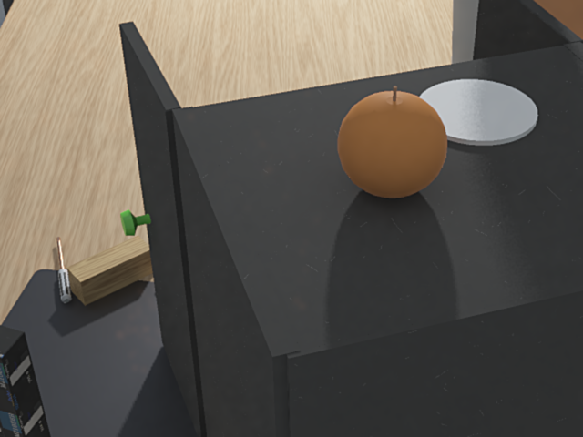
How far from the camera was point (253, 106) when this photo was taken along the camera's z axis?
778 mm

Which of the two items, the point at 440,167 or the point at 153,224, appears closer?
the point at 440,167

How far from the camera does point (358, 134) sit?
2.093 feet

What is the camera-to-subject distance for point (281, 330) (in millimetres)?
569

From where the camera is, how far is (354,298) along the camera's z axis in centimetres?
59.1

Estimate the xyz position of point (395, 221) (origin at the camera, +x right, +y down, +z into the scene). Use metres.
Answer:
(0.070, 0.002, 0.652)

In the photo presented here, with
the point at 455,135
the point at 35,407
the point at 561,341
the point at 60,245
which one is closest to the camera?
the point at 561,341

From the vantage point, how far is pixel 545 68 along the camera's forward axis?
0.818m

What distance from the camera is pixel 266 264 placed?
0.619 meters

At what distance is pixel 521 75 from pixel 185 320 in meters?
0.383

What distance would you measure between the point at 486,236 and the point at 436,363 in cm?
9.8

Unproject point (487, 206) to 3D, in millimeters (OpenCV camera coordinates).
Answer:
(134, -8, 664)

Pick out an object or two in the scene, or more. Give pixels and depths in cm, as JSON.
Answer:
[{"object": "screwdriver", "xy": [63, 277], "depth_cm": 123.5}]

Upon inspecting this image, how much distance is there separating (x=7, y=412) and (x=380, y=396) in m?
0.471

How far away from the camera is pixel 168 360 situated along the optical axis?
1.126 metres

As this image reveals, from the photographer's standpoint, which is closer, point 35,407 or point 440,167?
point 440,167

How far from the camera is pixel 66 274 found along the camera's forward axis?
4.073ft

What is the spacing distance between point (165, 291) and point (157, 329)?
0.547ft
